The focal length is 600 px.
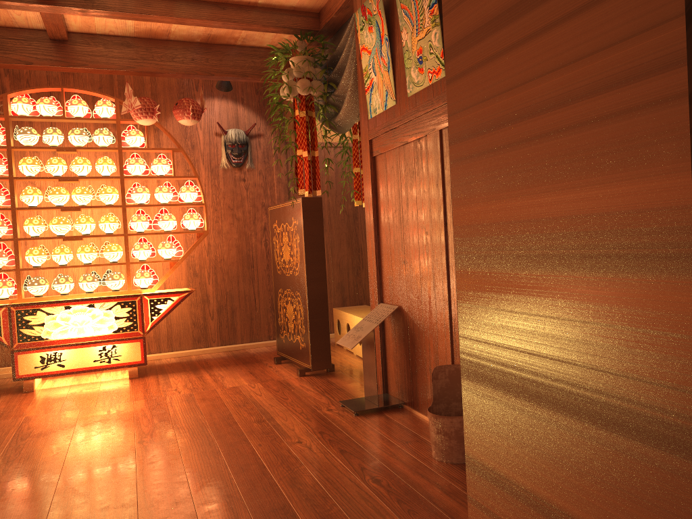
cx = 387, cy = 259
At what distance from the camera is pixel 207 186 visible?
17.9 ft

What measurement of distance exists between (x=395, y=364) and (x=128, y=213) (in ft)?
10.1

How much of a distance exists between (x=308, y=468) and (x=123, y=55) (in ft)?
11.4

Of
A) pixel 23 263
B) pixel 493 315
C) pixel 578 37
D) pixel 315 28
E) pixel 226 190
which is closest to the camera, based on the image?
pixel 578 37

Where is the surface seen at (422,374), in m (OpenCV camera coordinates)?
(0.18, 0.59, 3.06)

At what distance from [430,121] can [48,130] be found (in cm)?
314

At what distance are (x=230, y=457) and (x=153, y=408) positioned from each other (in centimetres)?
115

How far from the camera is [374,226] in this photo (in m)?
3.47

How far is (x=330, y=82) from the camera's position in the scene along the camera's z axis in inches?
160

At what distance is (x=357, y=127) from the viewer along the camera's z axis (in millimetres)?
5406

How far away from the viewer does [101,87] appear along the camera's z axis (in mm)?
5087

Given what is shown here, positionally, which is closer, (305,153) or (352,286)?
(305,153)

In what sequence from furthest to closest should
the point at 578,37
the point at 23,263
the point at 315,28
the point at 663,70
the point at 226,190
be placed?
the point at 226,190
the point at 23,263
the point at 315,28
the point at 578,37
the point at 663,70

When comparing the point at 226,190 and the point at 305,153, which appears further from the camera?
the point at 226,190

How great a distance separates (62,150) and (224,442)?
2828mm

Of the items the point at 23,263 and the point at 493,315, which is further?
the point at 23,263

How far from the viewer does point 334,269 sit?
5924 millimetres

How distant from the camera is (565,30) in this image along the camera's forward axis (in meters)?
0.28

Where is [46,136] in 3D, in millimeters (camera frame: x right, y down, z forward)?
(-2499, -899, 4379)

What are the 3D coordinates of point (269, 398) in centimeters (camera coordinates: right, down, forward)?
(-72, 85, 364)

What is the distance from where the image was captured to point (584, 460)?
0.95 feet

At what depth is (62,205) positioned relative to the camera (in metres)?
4.46

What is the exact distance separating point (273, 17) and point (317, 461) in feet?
9.69
